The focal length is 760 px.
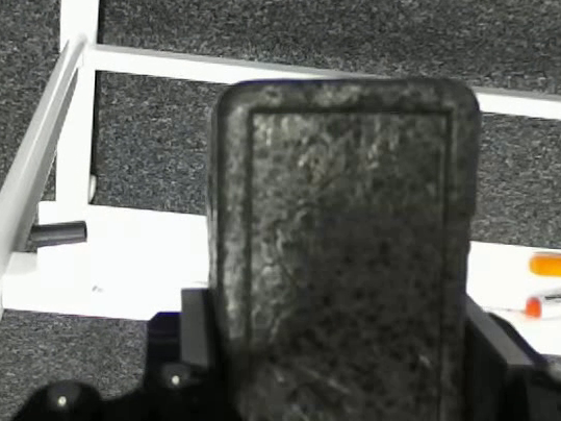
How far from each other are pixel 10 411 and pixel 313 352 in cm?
172.4

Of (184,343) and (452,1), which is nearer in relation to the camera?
(184,343)

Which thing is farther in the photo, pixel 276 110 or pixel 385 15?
pixel 385 15

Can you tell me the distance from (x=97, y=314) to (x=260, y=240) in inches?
18.83

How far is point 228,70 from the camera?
1101 mm

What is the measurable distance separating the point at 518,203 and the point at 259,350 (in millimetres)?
1426

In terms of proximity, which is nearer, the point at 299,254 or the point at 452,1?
the point at 299,254

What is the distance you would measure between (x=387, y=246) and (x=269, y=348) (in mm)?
30

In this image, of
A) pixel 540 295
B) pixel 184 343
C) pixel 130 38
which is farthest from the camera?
pixel 130 38

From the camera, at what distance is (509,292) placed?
0.630m

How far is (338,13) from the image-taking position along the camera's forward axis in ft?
4.180

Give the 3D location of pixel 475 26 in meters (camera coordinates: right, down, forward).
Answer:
(0.317, -0.303, 1.317)

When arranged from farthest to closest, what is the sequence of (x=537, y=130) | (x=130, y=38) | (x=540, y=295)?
(x=537, y=130)
(x=130, y=38)
(x=540, y=295)

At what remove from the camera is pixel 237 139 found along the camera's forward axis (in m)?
0.145

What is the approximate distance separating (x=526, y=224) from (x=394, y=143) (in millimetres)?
1446

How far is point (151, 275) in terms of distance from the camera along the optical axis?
0.587 m

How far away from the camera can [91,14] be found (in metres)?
1.180

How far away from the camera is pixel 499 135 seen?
1.425 m

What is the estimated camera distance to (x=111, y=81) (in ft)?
4.242

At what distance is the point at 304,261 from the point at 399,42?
3.988 feet

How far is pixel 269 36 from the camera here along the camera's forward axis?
1.278 meters

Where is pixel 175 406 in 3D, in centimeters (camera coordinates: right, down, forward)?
(-1.6, 3.0, 11.3)

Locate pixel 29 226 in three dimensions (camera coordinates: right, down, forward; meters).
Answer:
(-0.211, 0.013, 0.614)
